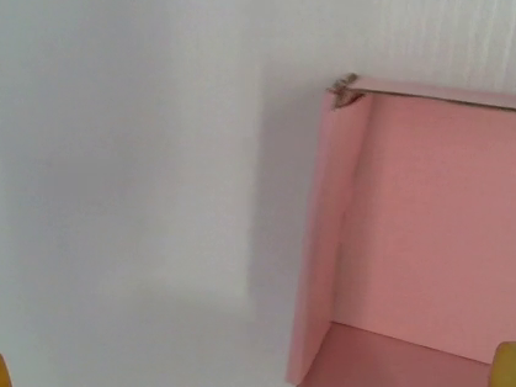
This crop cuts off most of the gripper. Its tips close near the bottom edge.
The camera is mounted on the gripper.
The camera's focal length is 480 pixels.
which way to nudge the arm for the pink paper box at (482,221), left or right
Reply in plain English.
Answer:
Looks like right.
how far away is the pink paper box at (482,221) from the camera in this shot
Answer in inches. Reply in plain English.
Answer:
It's roughly 6 inches from the lens.
